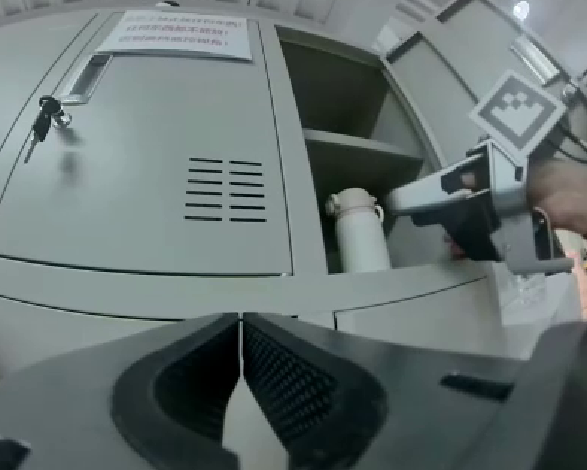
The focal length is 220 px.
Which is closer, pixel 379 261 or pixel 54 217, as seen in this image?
pixel 54 217

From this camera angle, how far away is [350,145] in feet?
1.101

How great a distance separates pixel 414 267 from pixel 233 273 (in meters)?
0.181

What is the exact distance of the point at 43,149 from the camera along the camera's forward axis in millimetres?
114

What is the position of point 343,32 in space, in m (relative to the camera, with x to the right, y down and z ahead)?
(0.344, -1.087, 0.972)

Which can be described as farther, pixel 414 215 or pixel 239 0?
pixel 239 0

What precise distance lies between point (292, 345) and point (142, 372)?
5.0 cm

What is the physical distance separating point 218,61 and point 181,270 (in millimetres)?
255

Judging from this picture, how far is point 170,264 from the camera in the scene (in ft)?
0.469

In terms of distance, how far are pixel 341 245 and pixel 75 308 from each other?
1.019ft

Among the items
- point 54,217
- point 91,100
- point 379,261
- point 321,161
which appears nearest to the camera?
point 54,217

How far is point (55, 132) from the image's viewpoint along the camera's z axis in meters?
0.122

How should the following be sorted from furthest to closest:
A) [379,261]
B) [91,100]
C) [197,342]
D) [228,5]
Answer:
[228,5], [379,261], [91,100], [197,342]

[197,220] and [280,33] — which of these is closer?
[197,220]

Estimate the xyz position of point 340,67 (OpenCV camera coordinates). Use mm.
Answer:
(115, -340, 401)

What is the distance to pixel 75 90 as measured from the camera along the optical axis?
13.7 centimetres

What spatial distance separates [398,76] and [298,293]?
463 mm

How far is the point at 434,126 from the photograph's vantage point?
0.346 meters

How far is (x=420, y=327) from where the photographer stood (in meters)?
0.210

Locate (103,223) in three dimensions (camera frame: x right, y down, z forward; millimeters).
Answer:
(-139, -5, 129)

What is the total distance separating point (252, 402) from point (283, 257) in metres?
0.107

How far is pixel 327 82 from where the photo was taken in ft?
1.402

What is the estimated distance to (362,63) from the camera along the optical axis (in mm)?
400
